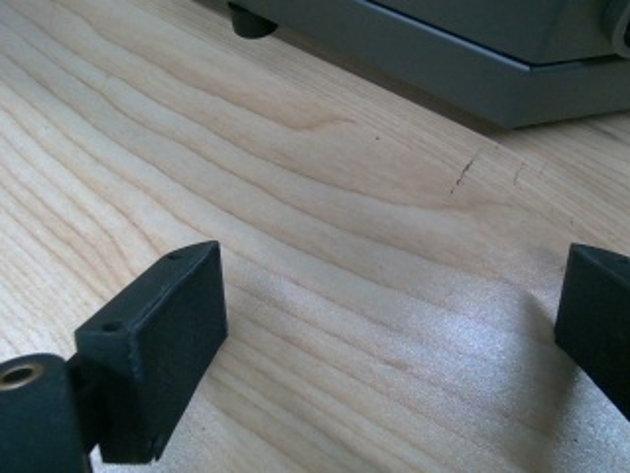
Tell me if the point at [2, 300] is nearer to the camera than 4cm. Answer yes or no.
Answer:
No
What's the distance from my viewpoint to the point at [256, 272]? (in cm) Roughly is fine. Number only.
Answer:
9
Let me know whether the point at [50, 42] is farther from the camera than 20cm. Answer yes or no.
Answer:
No
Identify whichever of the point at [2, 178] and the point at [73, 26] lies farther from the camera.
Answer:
point at [73, 26]
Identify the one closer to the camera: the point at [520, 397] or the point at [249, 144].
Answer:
point at [520, 397]
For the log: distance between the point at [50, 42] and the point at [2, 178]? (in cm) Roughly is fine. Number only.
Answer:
5
